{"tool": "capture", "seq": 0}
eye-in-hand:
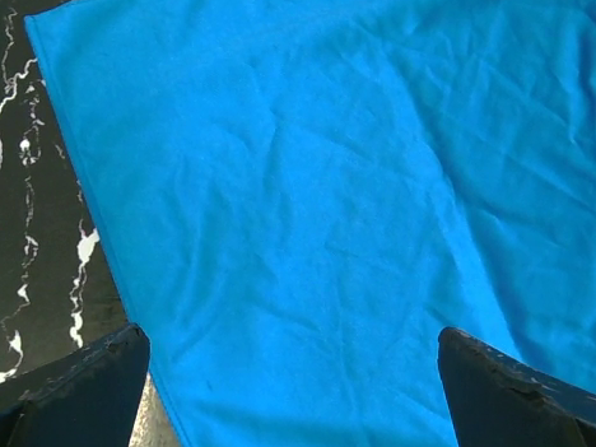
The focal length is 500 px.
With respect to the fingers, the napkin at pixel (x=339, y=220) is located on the right.
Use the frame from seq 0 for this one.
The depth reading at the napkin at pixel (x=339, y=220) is 0.371 m.
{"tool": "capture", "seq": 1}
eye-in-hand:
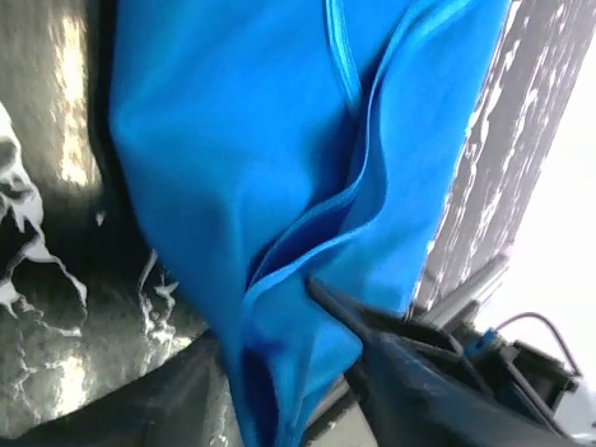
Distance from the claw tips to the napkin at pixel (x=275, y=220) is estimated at 0.052 m.
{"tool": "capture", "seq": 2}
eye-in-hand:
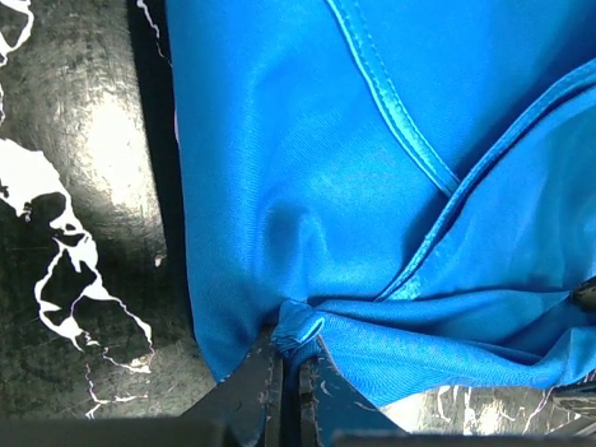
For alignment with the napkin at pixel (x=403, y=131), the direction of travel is right.
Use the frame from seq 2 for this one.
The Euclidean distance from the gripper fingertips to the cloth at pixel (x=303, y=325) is 0.013 m.
